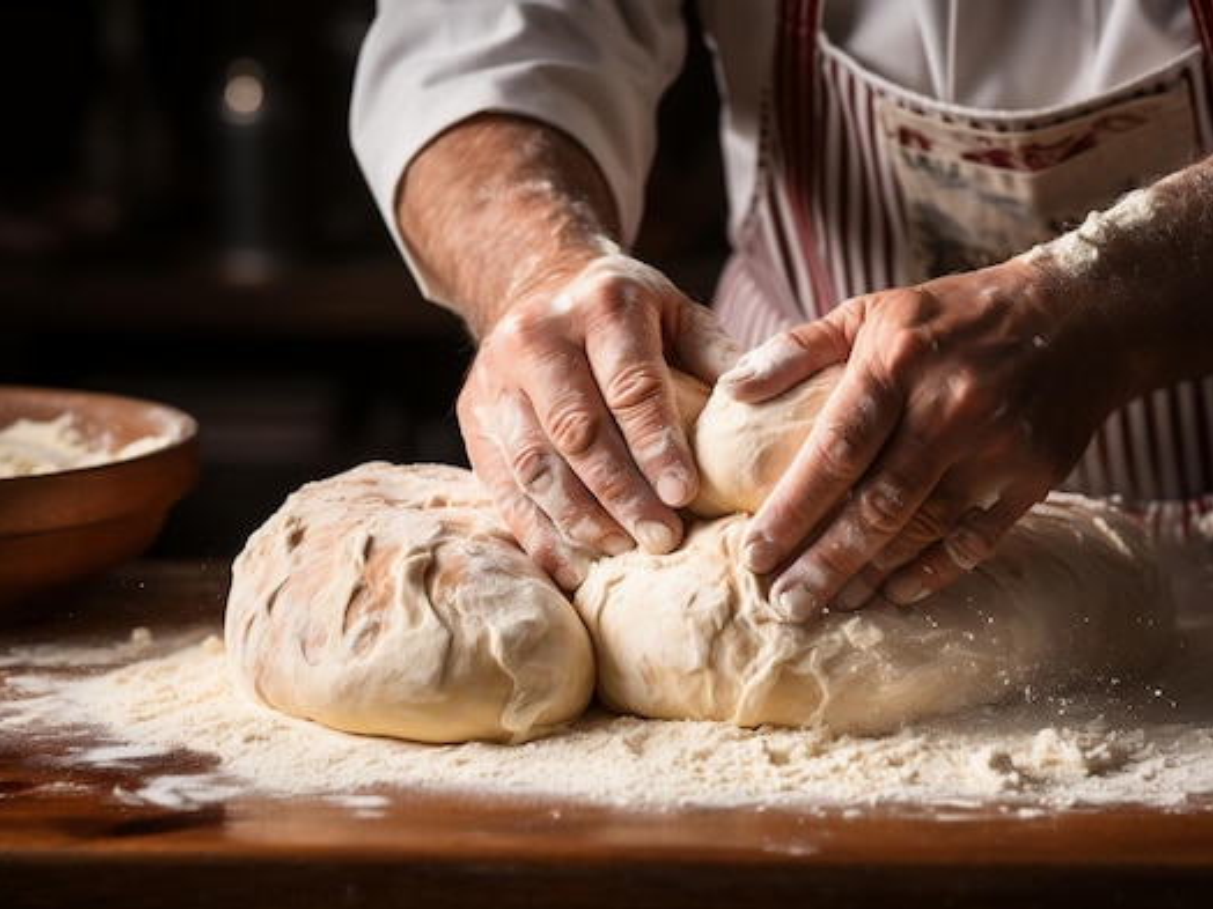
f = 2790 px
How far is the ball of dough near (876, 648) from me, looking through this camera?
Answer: The ball of dough near (876, 648) sits about 4.3 ft away.
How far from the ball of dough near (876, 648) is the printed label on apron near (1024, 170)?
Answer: Roughly 1.4 ft.
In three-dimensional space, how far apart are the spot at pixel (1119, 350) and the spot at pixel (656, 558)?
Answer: I get 0.8 ft.
